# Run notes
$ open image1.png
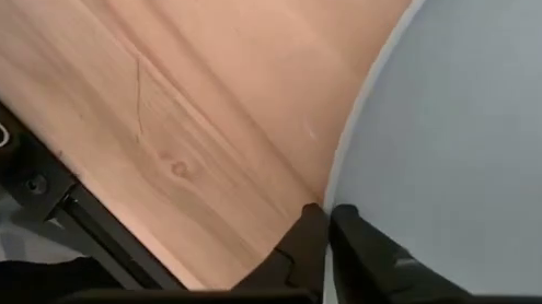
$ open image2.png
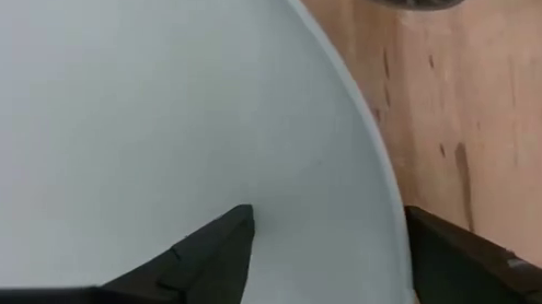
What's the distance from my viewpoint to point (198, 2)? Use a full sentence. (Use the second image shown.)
From where the picture was taken, point (198, 2) is about 10.5 centimetres away.
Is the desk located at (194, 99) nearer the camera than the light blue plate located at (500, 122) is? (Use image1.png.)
No.
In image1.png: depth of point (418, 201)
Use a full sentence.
The distance between the lens and point (418, 201) is 10.5 centimetres.
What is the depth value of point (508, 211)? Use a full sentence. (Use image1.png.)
The depth of point (508, 211) is 10.0 centimetres.
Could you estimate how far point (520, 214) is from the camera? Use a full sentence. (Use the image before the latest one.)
The camera is separated from point (520, 214) by 10.0 centimetres.
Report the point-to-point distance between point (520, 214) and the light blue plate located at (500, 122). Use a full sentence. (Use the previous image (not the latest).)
The 3D distance between point (520, 214) and the light blue plate located at (500, 122) comes to 2.9 centimetres.
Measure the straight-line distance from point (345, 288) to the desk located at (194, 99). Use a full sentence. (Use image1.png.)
The distance of point (345, 288) from the desk located at (194, 99) is about 7.5 centimetres.
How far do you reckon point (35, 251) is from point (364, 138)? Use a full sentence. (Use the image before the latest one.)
The Euclidean distance from point (35, 251) to point (364, 138) measures 14.0 centimetres.
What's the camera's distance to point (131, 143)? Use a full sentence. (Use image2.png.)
From the lens, point (131, 143) is about 11.5 centimetres away.
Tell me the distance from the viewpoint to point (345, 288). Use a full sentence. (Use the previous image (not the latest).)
The estimated depth of point (345, 288) from the camera is 8.2 centimetres.
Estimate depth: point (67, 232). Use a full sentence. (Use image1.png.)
Judging by eye, point (67, 232) is 14.3 centimetres from the camera.
